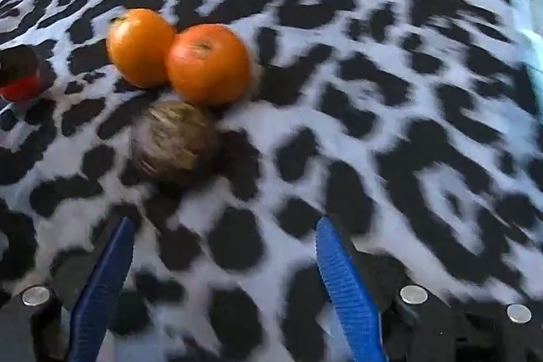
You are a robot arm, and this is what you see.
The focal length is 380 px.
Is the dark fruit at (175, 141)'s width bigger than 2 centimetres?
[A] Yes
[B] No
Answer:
[A] Yes
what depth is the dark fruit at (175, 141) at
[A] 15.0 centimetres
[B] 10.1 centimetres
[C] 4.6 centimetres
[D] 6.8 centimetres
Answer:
[A] 15.0 centimetres
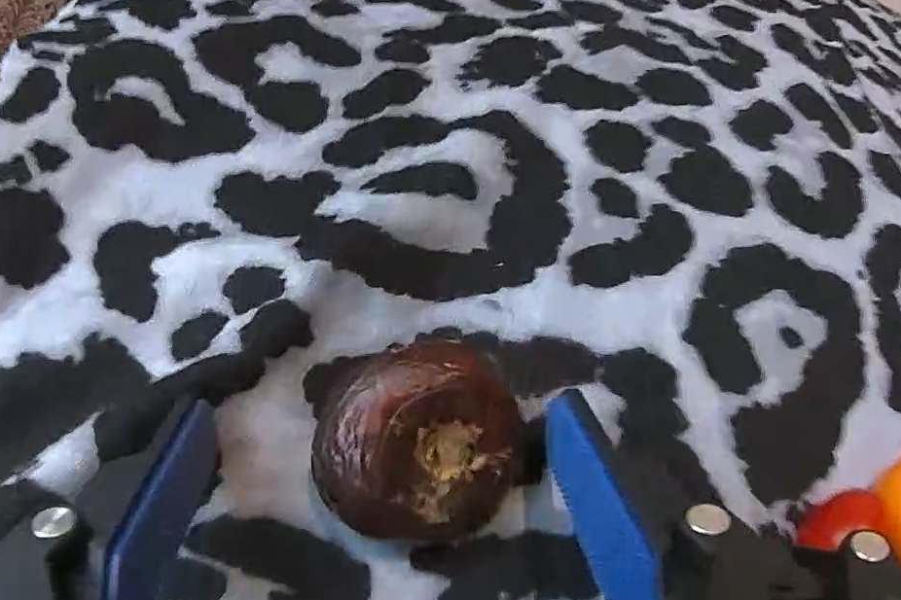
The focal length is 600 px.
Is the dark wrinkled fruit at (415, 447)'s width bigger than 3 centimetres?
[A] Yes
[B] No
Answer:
[A] Yes
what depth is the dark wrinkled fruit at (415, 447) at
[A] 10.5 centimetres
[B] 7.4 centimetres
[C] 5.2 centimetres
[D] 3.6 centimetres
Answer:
[A] 10.5 centimetres
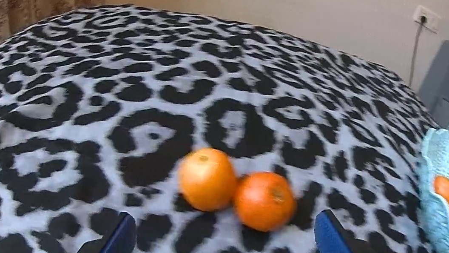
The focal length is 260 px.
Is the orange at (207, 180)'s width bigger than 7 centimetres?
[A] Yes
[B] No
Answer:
[B] No
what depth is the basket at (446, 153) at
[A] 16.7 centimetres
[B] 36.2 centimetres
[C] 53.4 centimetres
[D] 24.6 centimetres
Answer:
[D] 24.6 centimetres
